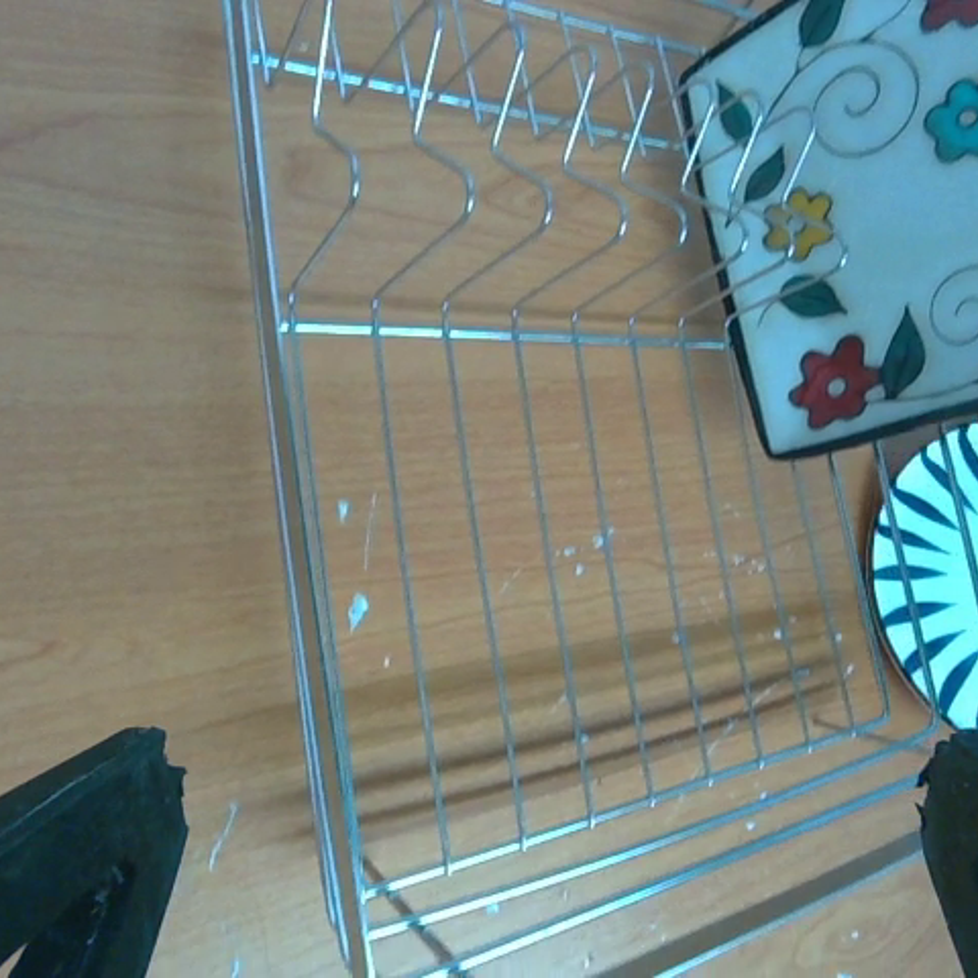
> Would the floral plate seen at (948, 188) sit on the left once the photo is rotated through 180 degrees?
yes
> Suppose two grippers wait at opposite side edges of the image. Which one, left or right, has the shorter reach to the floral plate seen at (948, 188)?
right
